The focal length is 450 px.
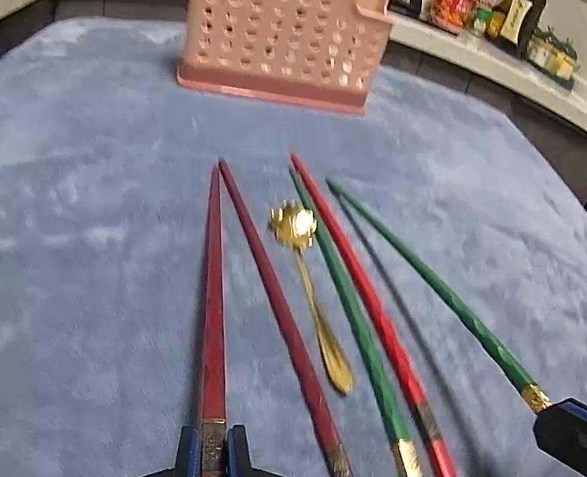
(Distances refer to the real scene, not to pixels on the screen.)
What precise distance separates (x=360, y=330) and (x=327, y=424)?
5.7 centimetres

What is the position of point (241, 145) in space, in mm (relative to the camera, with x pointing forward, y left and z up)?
(327, 36, 69)

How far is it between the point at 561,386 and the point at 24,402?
11.65 inches

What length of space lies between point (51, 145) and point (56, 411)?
20.0cm

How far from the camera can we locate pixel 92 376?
0.532 ft

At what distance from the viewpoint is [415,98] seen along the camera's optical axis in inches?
21.31

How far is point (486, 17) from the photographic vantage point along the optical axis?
1.113 m

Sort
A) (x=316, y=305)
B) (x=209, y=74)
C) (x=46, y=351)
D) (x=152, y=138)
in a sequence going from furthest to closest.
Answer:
(x=209, y=74) > (x=152, y=138) > (x=316, y=305) > (x=46, y=351)

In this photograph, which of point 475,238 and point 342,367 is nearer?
point 342,367

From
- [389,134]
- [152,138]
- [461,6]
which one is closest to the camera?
[152,138]

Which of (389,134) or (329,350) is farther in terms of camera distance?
(389,134)

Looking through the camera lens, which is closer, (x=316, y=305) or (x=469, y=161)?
(x=316, y=305)

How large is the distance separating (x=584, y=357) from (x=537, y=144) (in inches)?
32.72

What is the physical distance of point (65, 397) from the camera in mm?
152

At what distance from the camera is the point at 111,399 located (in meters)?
0.158

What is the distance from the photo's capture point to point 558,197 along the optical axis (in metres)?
0.476

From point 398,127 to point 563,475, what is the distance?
1.141ft

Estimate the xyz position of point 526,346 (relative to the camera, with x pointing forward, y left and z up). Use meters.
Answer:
(0.255, -0.152, -0.060)

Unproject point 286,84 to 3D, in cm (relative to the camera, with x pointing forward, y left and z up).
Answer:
(40.3, 0.3, 14.3)

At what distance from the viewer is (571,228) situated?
423 millimetres

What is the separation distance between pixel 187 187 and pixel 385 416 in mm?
176

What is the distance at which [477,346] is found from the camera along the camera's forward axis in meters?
0.241

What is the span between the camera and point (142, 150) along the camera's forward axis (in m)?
0.292
